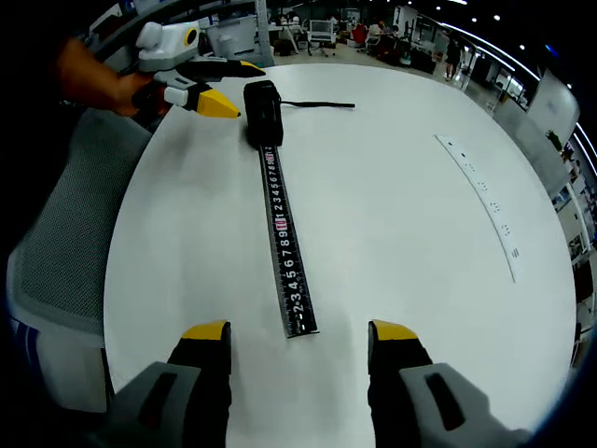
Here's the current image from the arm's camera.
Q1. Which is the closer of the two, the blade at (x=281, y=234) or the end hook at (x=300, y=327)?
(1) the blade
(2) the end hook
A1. (2)

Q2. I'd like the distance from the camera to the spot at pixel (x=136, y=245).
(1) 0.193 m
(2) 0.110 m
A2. (1)

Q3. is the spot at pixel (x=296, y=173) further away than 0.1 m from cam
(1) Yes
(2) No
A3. (1)

